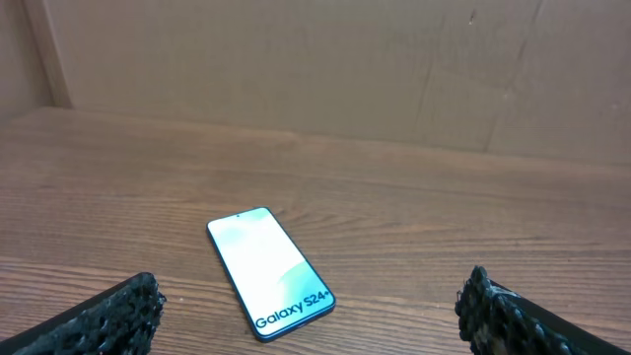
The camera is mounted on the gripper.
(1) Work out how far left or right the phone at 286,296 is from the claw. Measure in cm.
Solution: 2.6 cm to the left
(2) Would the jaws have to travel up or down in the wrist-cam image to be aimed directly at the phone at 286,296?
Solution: down
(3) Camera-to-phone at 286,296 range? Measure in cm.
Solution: 28.2 cm
